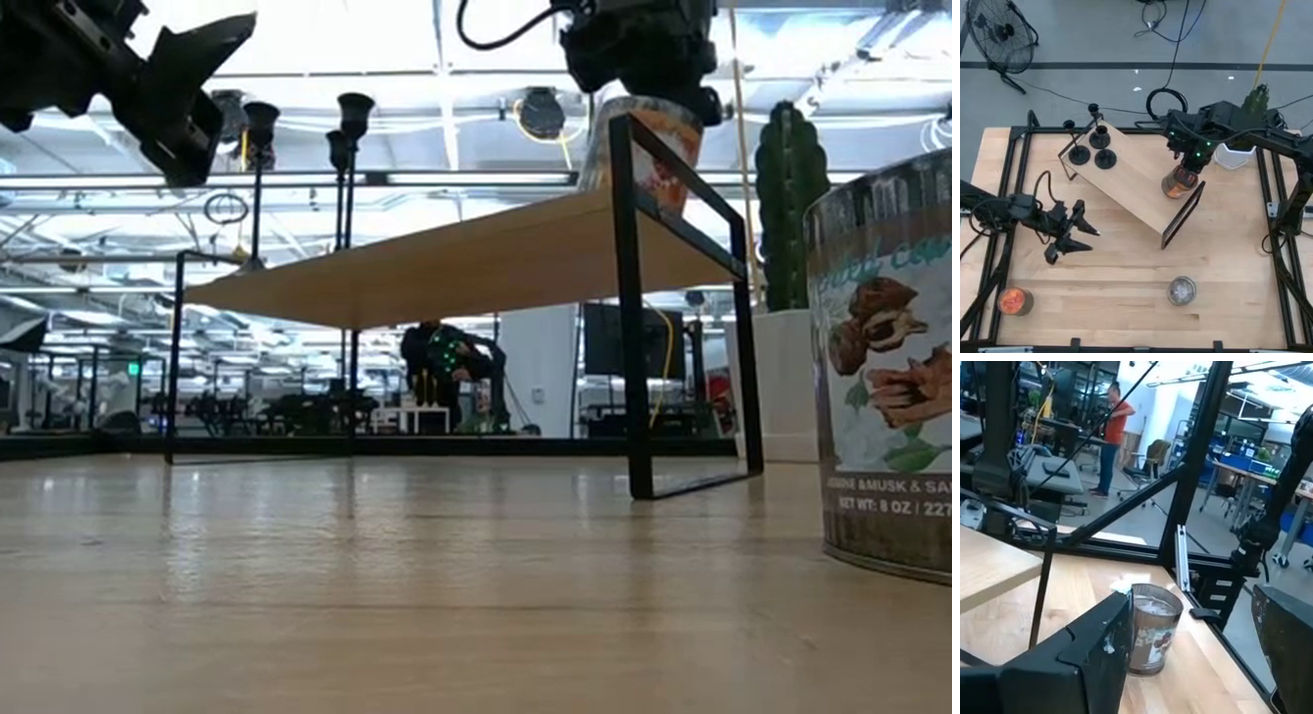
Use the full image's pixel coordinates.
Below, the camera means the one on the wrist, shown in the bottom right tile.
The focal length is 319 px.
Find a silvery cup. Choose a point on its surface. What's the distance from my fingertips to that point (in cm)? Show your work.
Where the fingertips would meet: at (1190, 596), depth: about 11.0 cm
Silvery cup: at (1154, 628), depth: about 36.5 cm
Ahead = object depth - fingertip depth = 36.5 - 11.0 = 25.5 cm
Right of the fingertips: about -1.8 cm
Down from the fingertips: about 8.2 cm
Distance = sqrt(ahead^2 + right^2 + down^2) = sqrt(25.5^2 + (-1.8)^2 + 8.2^2) = 26.8 cm
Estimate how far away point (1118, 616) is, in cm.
8.2
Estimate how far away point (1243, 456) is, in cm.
467.6
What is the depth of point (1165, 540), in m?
0.74
